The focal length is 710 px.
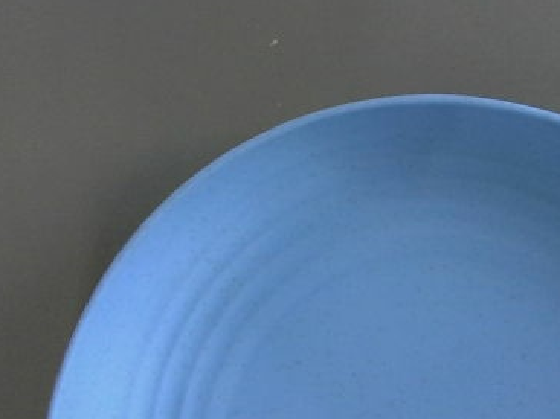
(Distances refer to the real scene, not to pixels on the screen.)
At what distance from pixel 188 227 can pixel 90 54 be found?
0.275 ft

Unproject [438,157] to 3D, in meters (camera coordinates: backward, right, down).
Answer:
(-0.204, 0.047, -0.015)

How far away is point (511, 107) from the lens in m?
0.185

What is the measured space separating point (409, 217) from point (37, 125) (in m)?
0.140

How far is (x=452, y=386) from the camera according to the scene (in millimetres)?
215

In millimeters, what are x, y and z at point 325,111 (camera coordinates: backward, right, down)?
(-200, 13, -28)

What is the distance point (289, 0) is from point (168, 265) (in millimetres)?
97

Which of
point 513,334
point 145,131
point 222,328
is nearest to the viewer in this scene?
point 513,334

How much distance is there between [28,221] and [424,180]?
0.144 meters

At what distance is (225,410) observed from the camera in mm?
233

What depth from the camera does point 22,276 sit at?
0.263 m

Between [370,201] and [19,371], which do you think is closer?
[370,201]

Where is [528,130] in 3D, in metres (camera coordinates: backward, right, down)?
(-0.187, 0.068, -0.022)

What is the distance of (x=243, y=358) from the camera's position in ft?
0.759

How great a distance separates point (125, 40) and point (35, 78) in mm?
37

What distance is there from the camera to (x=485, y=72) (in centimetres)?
21.8

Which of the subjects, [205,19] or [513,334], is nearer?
[513,334]

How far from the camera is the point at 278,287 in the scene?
8.96 inches

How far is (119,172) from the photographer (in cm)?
25.4

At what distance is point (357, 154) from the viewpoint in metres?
0.208

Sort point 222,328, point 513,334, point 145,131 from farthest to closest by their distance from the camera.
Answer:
point 145,131 > point 222,328 > point 513,334

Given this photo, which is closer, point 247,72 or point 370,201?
point 370,201

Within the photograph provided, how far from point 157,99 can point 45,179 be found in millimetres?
50
